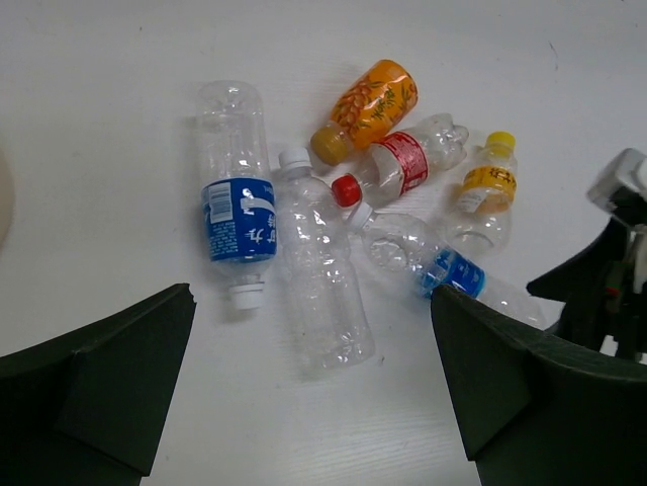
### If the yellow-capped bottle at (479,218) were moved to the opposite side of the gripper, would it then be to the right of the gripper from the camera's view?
No

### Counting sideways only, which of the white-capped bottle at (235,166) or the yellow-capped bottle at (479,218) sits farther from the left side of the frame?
The yellow-capped bottle

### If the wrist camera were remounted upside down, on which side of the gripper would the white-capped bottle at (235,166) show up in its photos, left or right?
Right

